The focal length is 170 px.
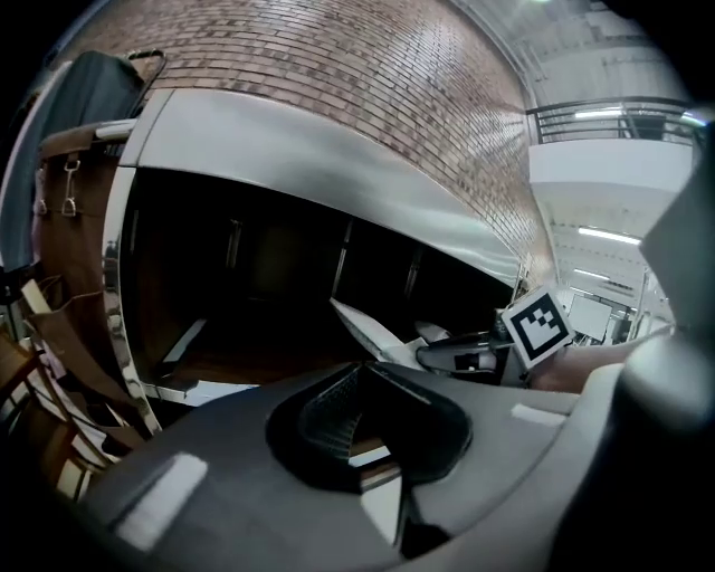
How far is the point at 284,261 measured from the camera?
1.746 feet

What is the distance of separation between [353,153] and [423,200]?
0.091 meters

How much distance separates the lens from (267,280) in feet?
1.714

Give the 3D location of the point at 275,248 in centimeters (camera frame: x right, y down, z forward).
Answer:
(-26.8, -11.3, 51.1)

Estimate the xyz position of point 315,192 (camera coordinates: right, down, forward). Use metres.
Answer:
(-0.035, -0.075, 0.127)

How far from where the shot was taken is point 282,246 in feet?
1.698

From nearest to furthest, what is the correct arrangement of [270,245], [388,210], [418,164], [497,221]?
[388,210], [270,245], [418,164], [497,221]

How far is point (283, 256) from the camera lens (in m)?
0.527

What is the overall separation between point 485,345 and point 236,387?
31.8cm

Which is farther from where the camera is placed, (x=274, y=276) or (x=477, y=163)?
(x=477, y=163)

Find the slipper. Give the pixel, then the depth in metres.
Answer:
[363, 330], 0.259 metres

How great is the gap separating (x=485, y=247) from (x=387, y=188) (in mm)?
218

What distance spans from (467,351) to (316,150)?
0.260m

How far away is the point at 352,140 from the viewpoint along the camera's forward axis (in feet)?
0.405

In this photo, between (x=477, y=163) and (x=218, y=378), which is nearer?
(x=218, y=378)

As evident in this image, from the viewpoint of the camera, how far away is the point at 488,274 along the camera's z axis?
0.284 metres

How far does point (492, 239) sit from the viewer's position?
252 mm

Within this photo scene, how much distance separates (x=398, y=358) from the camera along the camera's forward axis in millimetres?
230
